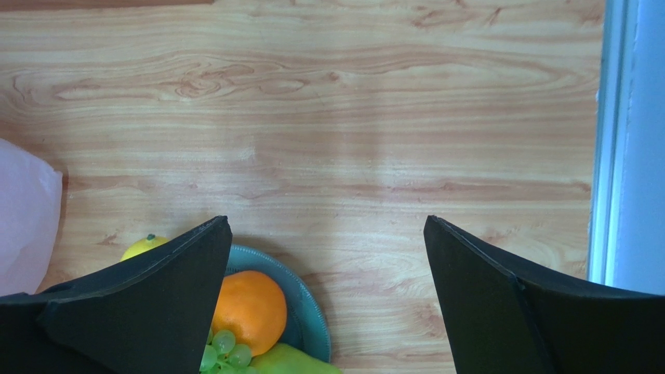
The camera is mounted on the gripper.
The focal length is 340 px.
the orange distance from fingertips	17.4 centimeters.
